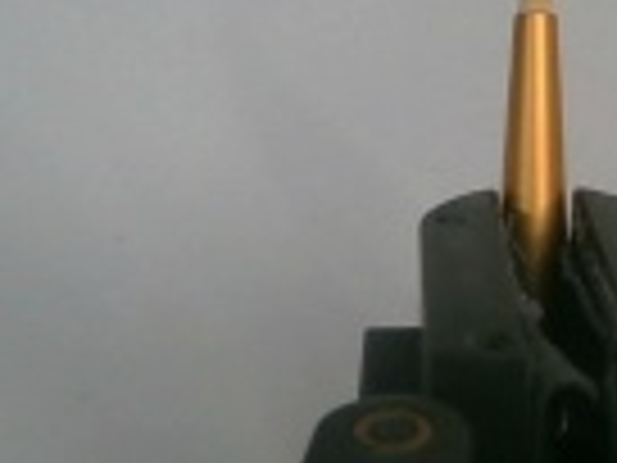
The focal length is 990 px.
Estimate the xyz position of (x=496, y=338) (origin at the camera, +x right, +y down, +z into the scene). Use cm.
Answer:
(1.6, 0.9, 8.1)

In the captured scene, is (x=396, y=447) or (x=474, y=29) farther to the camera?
(x=474, y=29)

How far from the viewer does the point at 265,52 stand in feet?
0.576

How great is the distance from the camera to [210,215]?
171mm

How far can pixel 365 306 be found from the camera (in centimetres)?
16.4

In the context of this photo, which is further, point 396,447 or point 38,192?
point 38,192

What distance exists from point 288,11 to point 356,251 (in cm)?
4.5

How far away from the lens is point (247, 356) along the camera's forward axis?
16.5 cm

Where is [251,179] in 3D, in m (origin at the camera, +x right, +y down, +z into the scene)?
(-0.009, -0.009, 0.171)

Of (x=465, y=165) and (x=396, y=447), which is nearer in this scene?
(x=396, y=447)

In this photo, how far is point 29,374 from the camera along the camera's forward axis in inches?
6.65

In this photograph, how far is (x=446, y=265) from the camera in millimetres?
94

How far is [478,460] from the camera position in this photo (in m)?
0.078

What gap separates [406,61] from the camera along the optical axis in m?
0.172

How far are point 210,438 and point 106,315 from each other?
0.027 metres

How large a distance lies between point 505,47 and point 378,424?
0.111m

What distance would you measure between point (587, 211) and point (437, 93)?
0.066 meters
